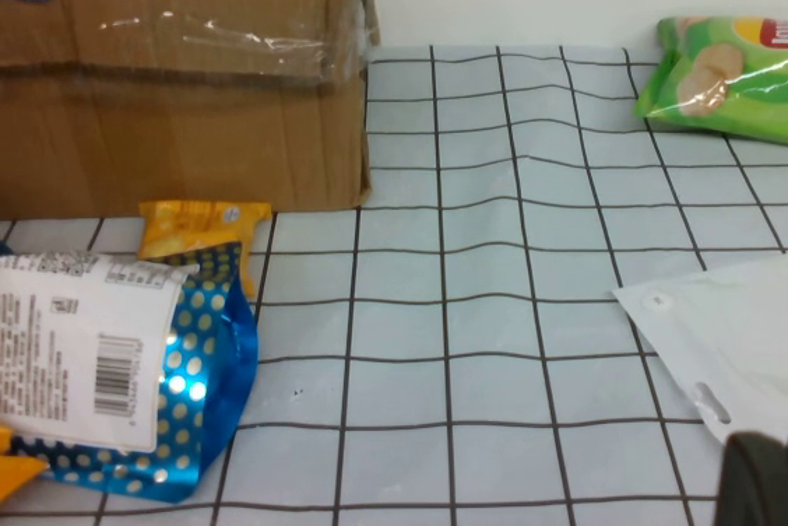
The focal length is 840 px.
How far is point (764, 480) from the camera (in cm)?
9.8
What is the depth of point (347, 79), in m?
0.429
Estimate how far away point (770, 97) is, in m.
0.552
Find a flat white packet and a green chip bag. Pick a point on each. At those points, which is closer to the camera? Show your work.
Flat white packet: pixel (783, 346), depth ≈ 44.1 cm
Green chip bag: pixel (774, 80), depth ≈ 54.8 cm
Comparison: 44.1 < 54.8
Closer: flat white packet
